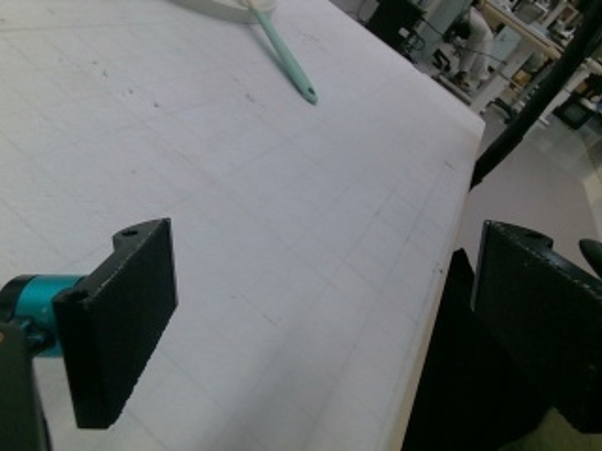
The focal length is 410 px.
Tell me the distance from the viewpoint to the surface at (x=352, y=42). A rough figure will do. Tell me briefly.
I'd say 51 centimetres.

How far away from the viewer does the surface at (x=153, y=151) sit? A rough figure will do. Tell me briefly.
I'd estimate 19 centimetres.

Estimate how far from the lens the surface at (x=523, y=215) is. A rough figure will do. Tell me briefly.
Estimated at 216 centimetres.

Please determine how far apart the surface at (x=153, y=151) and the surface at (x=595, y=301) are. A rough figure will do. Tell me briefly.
Close to 18 centimetres.

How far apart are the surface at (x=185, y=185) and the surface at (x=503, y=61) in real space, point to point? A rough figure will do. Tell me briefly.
The distance is about 297 centimetres.

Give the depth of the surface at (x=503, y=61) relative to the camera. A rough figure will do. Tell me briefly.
It's about 263 centimetres away.

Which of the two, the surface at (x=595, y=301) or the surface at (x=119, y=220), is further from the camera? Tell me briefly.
The surface at (x=119, y=220), by depth.

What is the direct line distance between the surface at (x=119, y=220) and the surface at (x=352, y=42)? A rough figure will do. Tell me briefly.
About 44 centimetres, straight-line.

